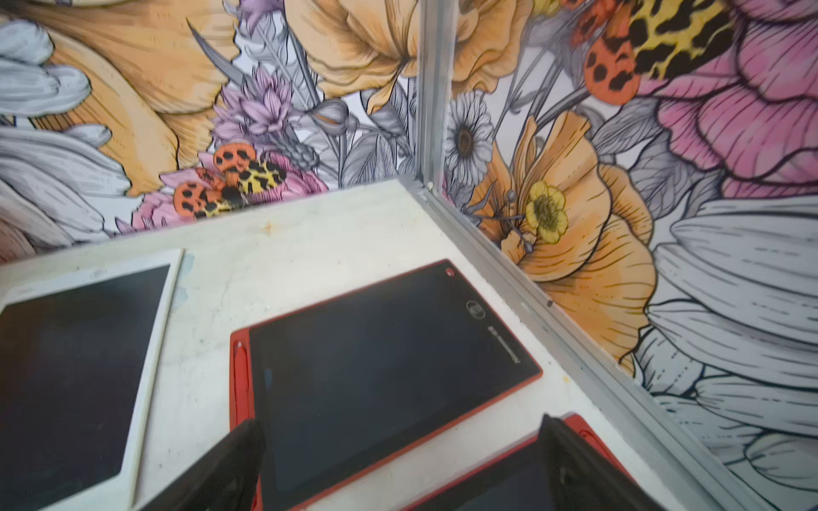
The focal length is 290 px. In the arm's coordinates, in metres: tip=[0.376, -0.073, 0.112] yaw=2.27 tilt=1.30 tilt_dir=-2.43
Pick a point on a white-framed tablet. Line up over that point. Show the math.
White-framed tablet: pixel (83, 313)
Where the gripper would land: (407, 509)
Error right in the image ≈ -0.304 m
Error up in the image ≈ 0.131 m
Image right, in the arm's axes = (cos(yaw), sin(yaw)) = (cos(2.27), sin(2.27)) = (-0.644, 0.765)
Image up, in the arm's axes = (-sin(yaw), cos(yaw)) = (-0.765, -0.644)
Move = error right × image right + error up × image up = -0.304 × (-0.644, 0.765) + 0.131 × (-0.765, -0.644) = (0.096, -0.317) m
New position = tip + move = (0.376, -0.073) + (0.096, -0.317) = (0.472, -0.390) m
Distance to move = √(0.096² + (-0.317)²) = 0.331 m
Lined up to begin with (within 0.02 m)? 0.331 ≥ 0.02, so no
